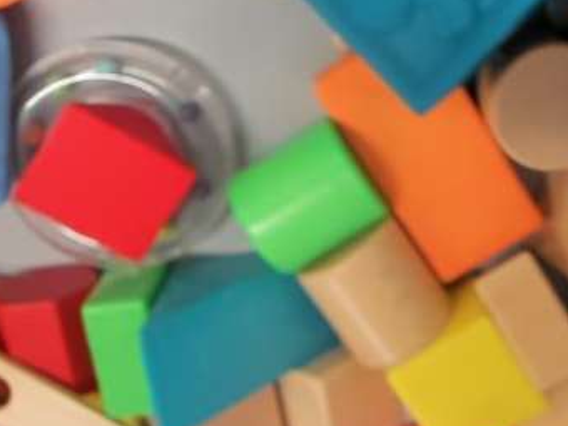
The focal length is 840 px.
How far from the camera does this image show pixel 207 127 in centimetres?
31.5

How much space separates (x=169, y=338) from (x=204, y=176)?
0.202ft

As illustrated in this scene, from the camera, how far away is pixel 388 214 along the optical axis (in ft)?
0.994

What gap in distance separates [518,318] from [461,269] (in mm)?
31

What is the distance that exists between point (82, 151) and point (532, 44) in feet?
0.492

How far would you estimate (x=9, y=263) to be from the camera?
13.54 inches

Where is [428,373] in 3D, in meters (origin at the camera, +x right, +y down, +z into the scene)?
(0.052, 0.058, 0.303)

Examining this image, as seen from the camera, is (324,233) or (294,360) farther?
(294,360)

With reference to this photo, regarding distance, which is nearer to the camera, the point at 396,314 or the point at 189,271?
the point at 396,314

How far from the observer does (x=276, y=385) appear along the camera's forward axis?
34.0 centimetres

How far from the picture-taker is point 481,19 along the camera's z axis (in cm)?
22.2

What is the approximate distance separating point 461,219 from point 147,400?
0.130 meters

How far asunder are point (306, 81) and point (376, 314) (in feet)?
0.295

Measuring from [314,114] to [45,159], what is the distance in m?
0.096

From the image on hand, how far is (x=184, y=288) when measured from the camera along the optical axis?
31.0 cm

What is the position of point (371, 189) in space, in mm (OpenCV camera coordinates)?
(30, -8, 288)

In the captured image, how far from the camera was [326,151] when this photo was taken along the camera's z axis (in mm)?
285

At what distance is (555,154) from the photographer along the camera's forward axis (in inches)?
10.70

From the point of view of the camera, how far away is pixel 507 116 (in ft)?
0.881

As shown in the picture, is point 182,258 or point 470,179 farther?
point 182,258

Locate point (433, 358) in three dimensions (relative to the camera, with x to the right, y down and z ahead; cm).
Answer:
(5.4, 5.2, 30.1)
